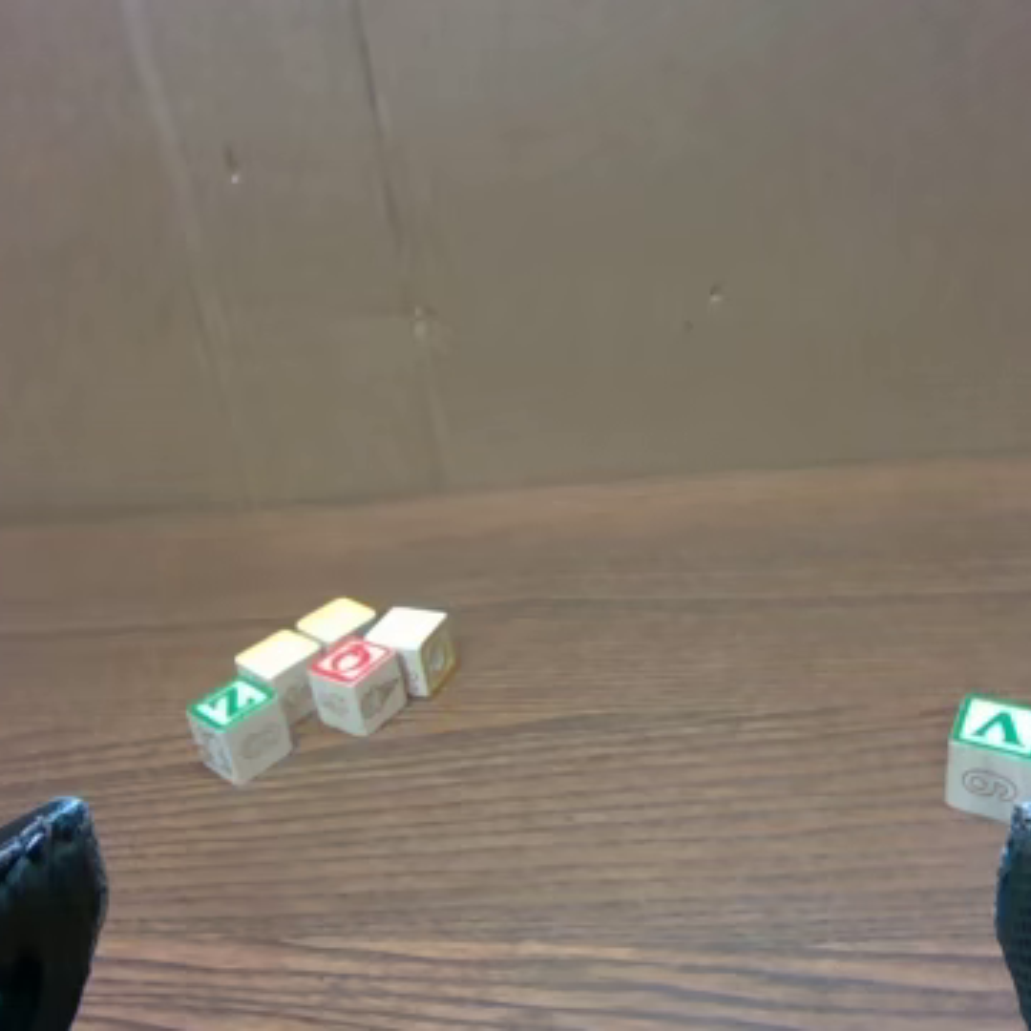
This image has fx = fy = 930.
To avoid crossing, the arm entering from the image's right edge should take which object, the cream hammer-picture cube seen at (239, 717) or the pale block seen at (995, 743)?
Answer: The pale block.
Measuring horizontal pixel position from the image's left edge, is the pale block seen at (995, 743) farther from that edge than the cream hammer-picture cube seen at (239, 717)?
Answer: Yes.
